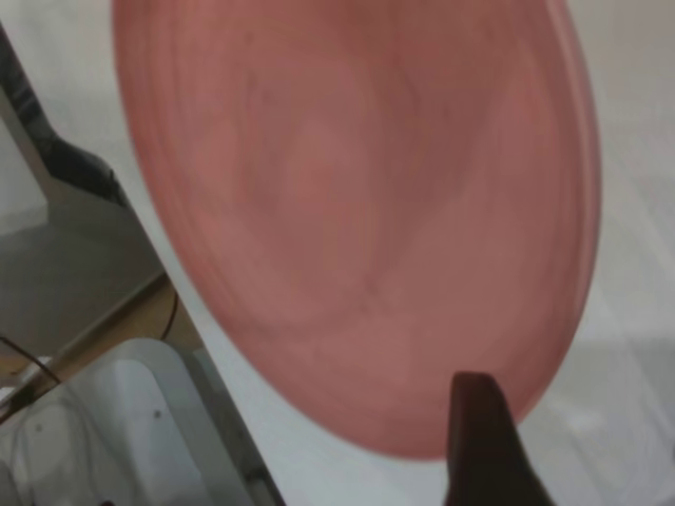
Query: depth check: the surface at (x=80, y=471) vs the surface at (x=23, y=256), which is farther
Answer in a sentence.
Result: Comparing the surface at (x=23, y=256) and the surface at (x=80, y=471), the more distant object is the surface at (x=23, y=256).
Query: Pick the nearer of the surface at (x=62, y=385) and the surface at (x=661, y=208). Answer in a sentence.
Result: Of the surface at (x=661, y=208) and the surface at (x=62, y=385), the one nearer the lens is the surface at (x=661, y=208).
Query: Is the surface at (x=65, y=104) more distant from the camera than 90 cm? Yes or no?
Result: No.
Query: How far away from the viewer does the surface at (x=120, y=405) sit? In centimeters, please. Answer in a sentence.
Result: Relative to the camera, the surface at (x=120, y=405) sits at a depth of 73.2 cm.
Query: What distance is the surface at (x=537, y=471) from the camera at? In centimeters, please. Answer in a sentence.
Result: The surface at (x=537, y=471) appears at a camera distance of 31.5 cm.
